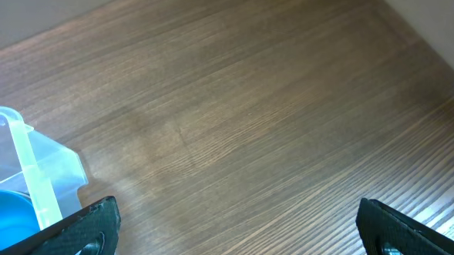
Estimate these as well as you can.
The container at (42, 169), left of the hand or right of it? Left.
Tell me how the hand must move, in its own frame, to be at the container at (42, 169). Left by 0.221 meters / down by 0.093 meters / forward by 0.148 meters.
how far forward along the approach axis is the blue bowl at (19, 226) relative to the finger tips 0.162 meters.
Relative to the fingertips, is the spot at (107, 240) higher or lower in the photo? Lower.
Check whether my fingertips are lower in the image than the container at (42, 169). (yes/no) Yes.
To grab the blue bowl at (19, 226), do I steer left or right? Left.
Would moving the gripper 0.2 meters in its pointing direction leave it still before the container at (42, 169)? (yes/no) No.
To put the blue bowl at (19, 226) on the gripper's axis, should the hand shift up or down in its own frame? Down.
